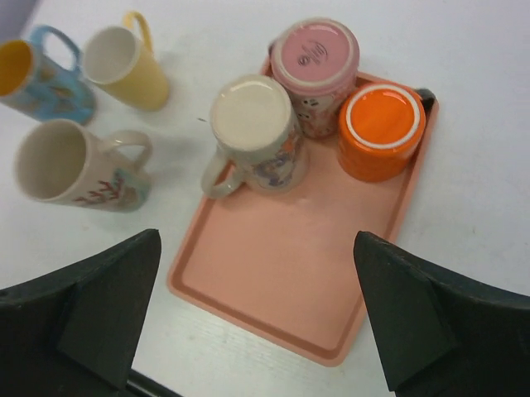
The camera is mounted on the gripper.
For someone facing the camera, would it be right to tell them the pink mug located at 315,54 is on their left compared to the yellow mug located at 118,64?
yes
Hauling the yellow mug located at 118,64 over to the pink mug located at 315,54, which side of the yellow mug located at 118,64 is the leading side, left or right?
right
